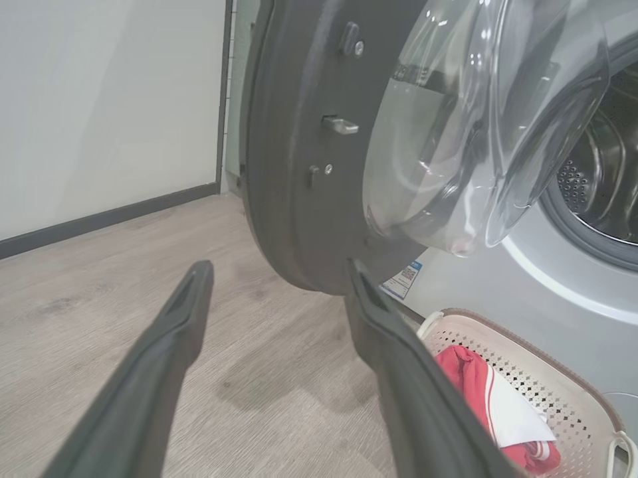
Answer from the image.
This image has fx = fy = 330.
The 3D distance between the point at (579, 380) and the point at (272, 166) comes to 24.9in.
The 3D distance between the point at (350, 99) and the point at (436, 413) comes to 7.3in.
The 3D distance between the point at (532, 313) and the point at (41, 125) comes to 41.7in.
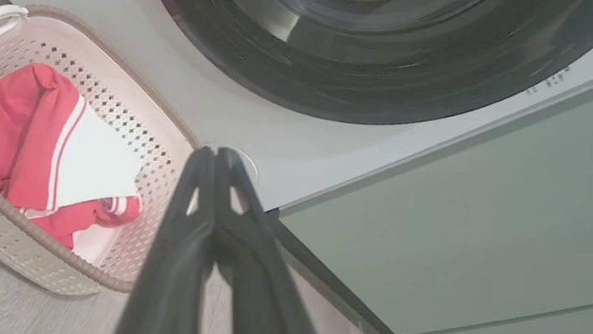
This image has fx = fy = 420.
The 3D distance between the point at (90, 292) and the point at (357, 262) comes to 19.9in.
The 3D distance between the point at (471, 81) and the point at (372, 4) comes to 5.4in.
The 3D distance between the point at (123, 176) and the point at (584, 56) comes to 21.1in.
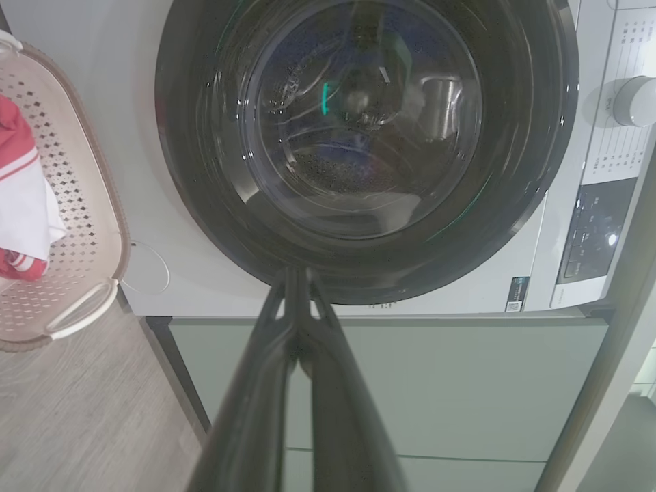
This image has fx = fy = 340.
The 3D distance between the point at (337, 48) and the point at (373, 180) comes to 7.0in.
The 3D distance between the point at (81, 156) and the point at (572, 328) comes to 32.0in.
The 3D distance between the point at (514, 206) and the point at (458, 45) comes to 8.2in.
